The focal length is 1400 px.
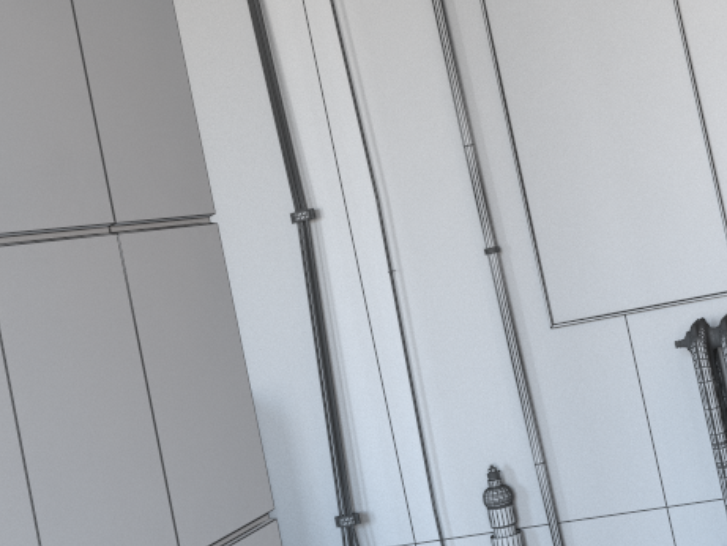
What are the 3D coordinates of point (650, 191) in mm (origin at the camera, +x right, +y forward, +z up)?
(1040, 5006, 293)

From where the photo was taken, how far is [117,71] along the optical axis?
3557 mm

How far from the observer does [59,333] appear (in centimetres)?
314

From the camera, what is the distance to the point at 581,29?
5048mm

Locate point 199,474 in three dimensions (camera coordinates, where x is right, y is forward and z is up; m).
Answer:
(-0.40, 3.57, -0.50)

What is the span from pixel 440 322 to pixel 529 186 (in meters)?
0.63

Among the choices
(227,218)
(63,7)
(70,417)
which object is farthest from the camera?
(227,218)

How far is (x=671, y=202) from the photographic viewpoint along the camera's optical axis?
498cm

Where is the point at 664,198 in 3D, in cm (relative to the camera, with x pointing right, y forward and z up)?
(109, 499, 27)

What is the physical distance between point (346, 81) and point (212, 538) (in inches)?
92.3

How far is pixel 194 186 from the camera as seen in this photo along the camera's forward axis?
3.81 meters

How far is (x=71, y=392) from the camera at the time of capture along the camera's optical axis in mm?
3147

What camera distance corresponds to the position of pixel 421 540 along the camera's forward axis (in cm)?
546

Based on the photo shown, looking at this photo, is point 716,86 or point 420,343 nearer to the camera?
point 716,86

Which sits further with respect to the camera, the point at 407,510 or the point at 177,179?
the point at 407,510

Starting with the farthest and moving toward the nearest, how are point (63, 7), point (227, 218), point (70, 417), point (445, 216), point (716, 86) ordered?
1. point (227, 218)
2. point (445, 216)
3. point (716, 86)
4. point (63, 7)
5. point (70, 417)

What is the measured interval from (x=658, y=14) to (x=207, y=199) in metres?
1.97

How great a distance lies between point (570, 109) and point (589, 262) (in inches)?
22.4

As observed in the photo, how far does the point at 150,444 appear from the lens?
134 inches

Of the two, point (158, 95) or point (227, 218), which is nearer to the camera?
point (158, 95)

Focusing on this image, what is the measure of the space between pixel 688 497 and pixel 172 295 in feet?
7.64

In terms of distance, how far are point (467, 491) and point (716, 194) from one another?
147 centimetres

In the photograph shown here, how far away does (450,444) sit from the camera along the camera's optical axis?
17.7 feet
